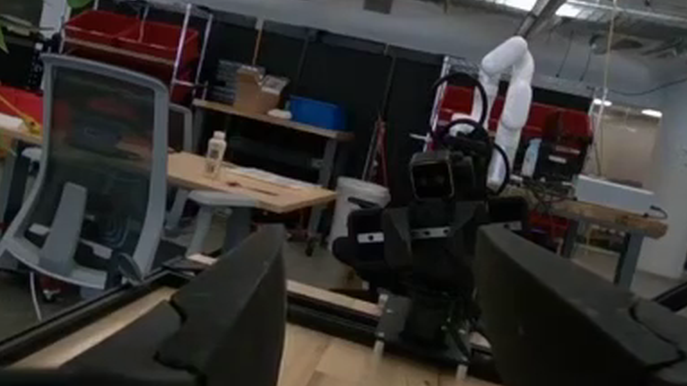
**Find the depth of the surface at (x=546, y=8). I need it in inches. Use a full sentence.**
The camera is separated from the surface at (x=546, y=8) by 175 inches.

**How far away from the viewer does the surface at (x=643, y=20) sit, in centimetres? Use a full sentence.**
From the viewpoint of this photo, the surface at (x=643, y=20) is 476 centimetres away.

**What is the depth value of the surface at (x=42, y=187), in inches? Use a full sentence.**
The depth of the surface at (x=42, y=187) is 72 inches.

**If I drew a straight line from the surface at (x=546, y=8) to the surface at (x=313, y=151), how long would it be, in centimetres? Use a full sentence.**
The real-world distance between the surface at (x=546, y=8) and the surface at (x=313, y=151) is approximately 213 centimetres.

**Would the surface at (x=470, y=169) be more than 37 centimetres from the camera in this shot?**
yes

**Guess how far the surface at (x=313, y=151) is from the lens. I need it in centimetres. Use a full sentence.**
The depth of the surface at (x=313, y=151) is 466 centimetres.

